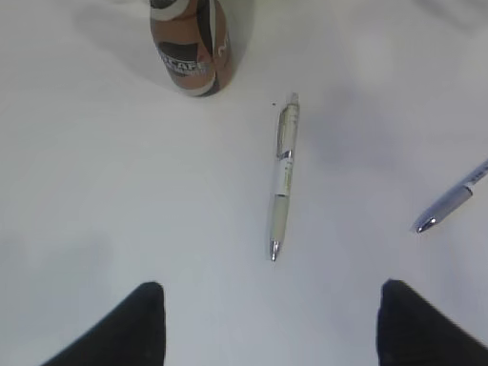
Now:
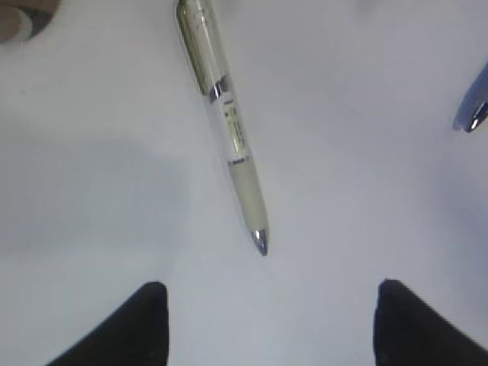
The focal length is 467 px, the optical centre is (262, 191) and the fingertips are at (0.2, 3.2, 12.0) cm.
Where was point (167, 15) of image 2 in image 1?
[274, 115]
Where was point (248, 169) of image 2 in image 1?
[285, 202]
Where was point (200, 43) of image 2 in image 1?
[287, 130]
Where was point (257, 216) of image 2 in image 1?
[280, 232]
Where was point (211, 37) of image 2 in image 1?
[293, 129]
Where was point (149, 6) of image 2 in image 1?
[267, 107]
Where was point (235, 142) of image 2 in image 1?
[284, 185]
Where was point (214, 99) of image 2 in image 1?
[282, 158]
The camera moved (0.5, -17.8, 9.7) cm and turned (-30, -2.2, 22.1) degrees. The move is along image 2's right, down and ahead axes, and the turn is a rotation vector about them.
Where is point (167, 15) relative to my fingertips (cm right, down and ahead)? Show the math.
Match in image 1: (274, 115)
Lens distortion: small
Without the rotation = (274, 115) rotated by (30, 2.2, -22.1) degrees = (204, -185)
Shift in y = -185 − 15 = -200 px
Pixels from centre = -185 − 191 = -376 px
Depth = (focal length × move down − pixels from centre × move ahead) ÷ shift = (467 × (-17.8) − (-376) × 9.7) ÷ (-200) = (-8312.6 − (-3647.2)) ÷ (-200) = -4665.4 ÷ (-200) = 23.3 cm
Right of the camera = (x − centre x) × depth ÷ focal length = (167 − 262) × 23.3 ÷ 467 = -4.7 cm
Down from the camera = (y − centre y) × depth ÷ focal length = (15 − 191) × 23.3 ÷ 467 = -8.8 cm
Offset = (right, down, depth) − fingertips = (-4.7, -8.8, 23.3) − (0.2, 3.2, 12.0) = (-4.9, -12.0, 11.3) cm
If I closed now, would that point be between the fingertips? no
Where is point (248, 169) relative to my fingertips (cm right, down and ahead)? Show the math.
Match in image 1: (285, 202)
Lens distortion: small
Without the rotation = (285, 202) rotated by (30, 2.2, -22.1) degrees = (258, -73)
Shift in y = -73 − 169 = -242 px
Pixels from centre = -73 − 191 = -264 px
Depth = (focal length × move down − pixels from centre × move ahead) ÷ shift = (467 × (-17.8) − (-264) × 9.7) ÷ (-242) = (-8312.6 − (-2560.8)) ÷ (-242) = -5751.8 ÷ (-242) = 23.8 cm
Right of the camera = (x − centre x) × depth ÷ focal length = (248 − 262) × 23.8 ÷ 467 = -0.7 cm
Down from the camera = (y − centre y) × depth ÷ focal length = (169 − 191) × 23.8 ÷ 467 = -1.1 cm
Offset = (right, down, depth) − fingertips = (-0.7, -1.1, 23.8) − (0.2, 3.2, 12.0) = (-0.9, -4.3, 11.8) cm
If I closed now, would that point be between the fingertips? no
